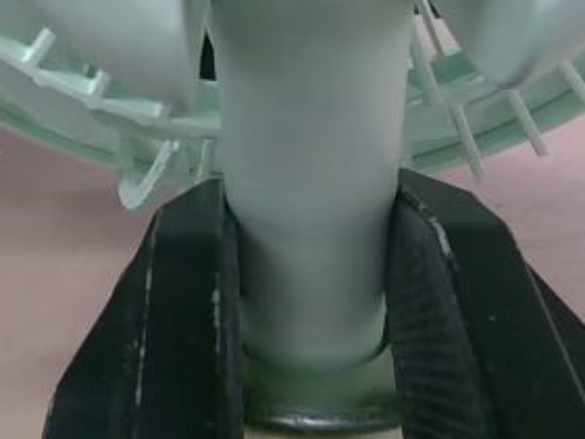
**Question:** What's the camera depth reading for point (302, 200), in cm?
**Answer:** approximately 8.0 centimetres

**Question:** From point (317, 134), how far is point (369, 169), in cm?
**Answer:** approximately 0.8 centimetres

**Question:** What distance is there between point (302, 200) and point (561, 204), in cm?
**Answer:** approximately 20.3 centimetres

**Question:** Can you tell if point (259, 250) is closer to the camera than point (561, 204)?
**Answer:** yes

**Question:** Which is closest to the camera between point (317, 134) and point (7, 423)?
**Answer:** point (317, 134)

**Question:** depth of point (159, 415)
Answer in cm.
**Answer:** approximately 6.2 centimetres

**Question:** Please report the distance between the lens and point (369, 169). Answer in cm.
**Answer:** approximately 8.0 centimetres

